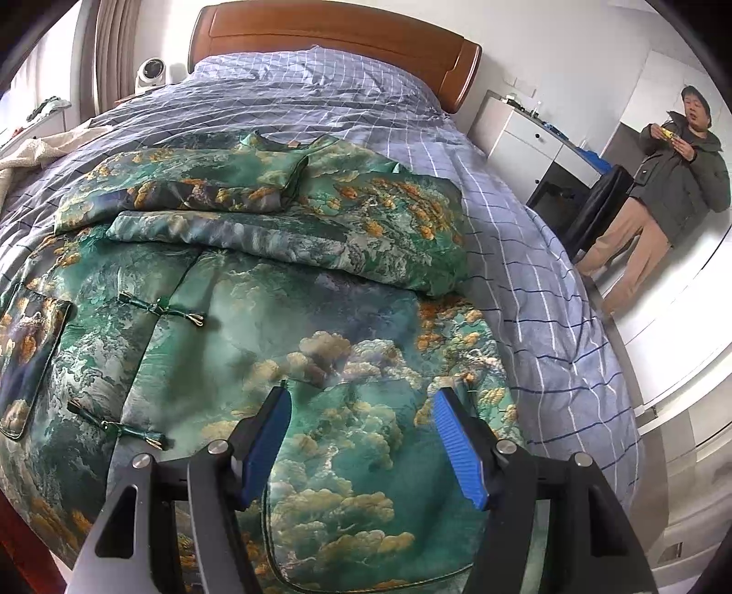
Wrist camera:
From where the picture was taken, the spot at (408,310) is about 23.5cm away.
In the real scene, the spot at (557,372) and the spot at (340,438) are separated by 25.2cm, point to point.
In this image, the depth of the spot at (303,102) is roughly 66.0cm.
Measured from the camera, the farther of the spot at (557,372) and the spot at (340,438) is the spot at (557,372).
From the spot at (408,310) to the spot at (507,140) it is 155.6cm.
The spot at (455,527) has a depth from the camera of 12.3cm.
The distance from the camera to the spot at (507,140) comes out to 118.3cm.
